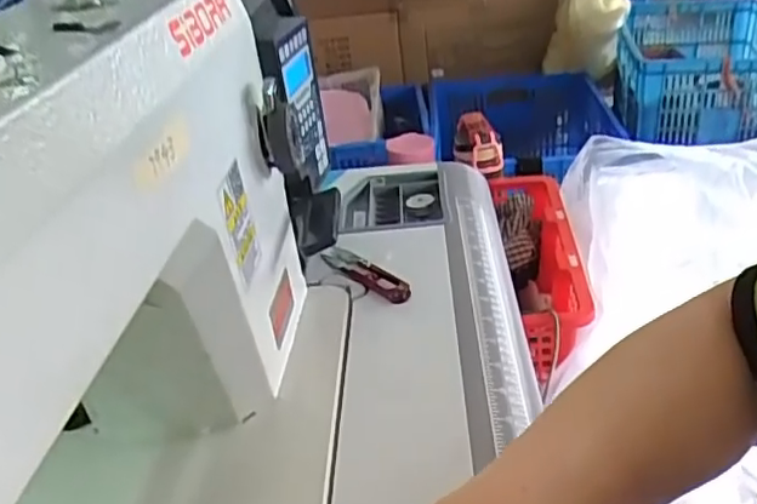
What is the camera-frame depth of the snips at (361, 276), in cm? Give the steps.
Edge pixels: (322, 252), (409, 299)
Actual size parallel to the image plane ~ 7.4 cm
Apparent size = sqrt((409 - 322)**2 + (299 - 252)**2) = 99 px
Focal length ~ 720 px
Depth = focal length * actual size / apparent size = 720 * 7.4 / 99 = 53.8 cm
